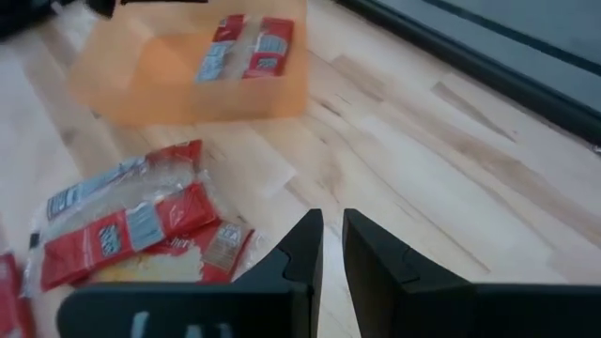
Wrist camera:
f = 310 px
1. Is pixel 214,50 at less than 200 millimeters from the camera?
no
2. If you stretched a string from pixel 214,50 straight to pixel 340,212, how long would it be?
around 261 millimeters
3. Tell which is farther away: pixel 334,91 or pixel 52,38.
pixel 52,38
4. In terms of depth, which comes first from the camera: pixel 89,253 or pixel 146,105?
pixel 89,253
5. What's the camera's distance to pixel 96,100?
around 323 millimeters
